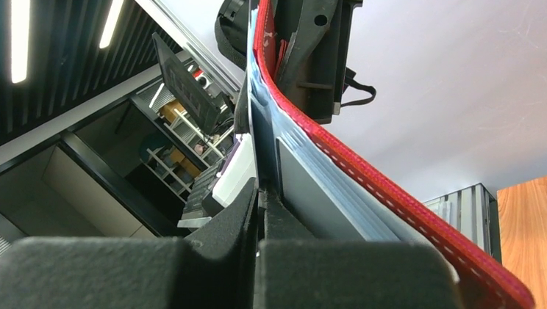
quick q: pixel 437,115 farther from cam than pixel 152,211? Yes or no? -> no
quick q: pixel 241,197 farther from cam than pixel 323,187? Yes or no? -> yes
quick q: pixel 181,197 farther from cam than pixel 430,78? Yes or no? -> yes
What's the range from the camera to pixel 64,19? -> 254.8cm
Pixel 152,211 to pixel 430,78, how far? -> 395.6cm
